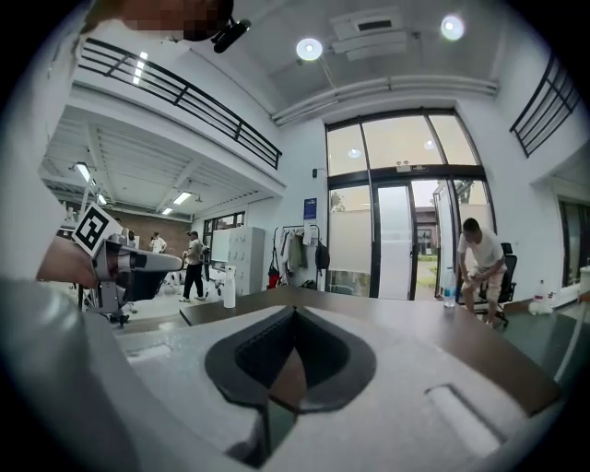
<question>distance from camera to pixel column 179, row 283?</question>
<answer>~321.3 cm</answer>
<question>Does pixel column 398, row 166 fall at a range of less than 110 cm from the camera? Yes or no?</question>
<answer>no</answer>
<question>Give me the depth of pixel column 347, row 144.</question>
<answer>~282.7 cm</answer>
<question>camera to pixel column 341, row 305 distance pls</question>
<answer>~68.2 cm</answer>
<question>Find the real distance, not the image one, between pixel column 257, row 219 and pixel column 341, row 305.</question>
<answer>~328.7 cm</answer>
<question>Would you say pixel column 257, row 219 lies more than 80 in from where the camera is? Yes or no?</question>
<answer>yes</answer>
